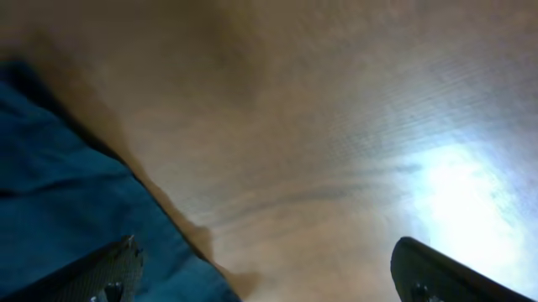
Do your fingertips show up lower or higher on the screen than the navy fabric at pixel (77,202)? Lower.
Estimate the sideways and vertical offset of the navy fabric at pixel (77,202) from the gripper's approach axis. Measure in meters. Left by 0.142 m / down by 0.049 m.
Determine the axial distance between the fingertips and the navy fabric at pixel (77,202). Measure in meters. ~0.095 m.
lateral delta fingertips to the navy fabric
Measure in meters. Left by 0.142 m.
